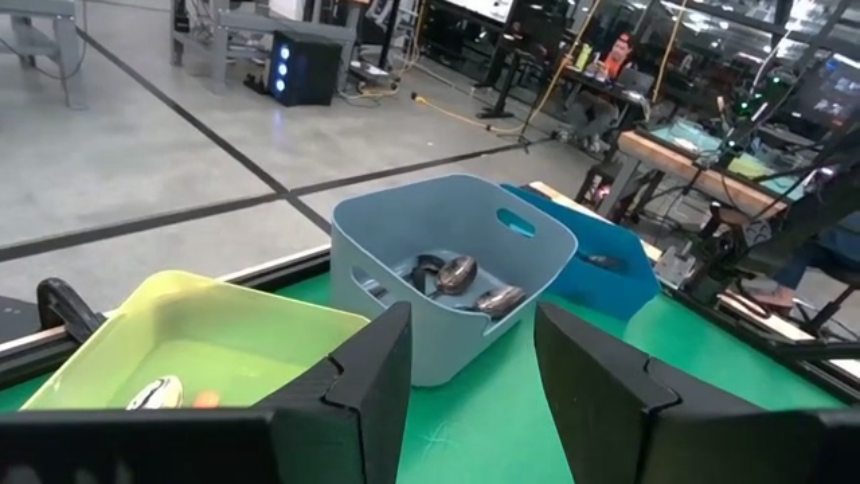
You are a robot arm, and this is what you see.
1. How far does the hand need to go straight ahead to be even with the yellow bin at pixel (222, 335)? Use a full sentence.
Measured along the approach axis, the fingertips are short of the yellow bin at pixel (222, 335) by 230 mm.
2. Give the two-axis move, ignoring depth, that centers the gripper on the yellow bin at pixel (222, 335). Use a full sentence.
The in-plane displacement between the gripper axis and the yellow bin at pixel (222, 335) amounts to 195 mm to the left and 146 mm down.
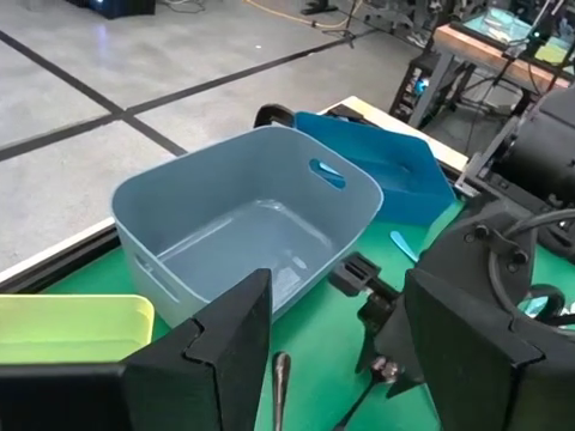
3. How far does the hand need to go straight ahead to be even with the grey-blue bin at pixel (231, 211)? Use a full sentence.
Measured along the approach axis, the fingertips are short of the grey-blue bin at pixel (231, 211) by 407 mm.
